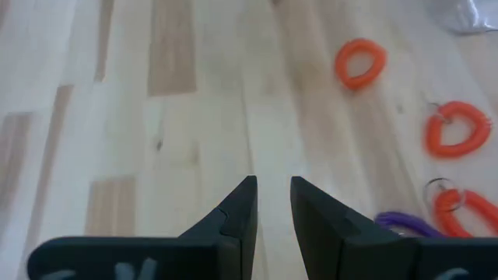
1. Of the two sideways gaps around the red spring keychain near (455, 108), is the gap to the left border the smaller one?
no
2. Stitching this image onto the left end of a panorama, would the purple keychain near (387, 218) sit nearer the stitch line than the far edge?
yes
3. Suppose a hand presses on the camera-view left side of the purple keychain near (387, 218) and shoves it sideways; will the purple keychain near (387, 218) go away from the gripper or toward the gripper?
away from the gripper
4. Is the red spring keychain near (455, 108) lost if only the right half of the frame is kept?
no
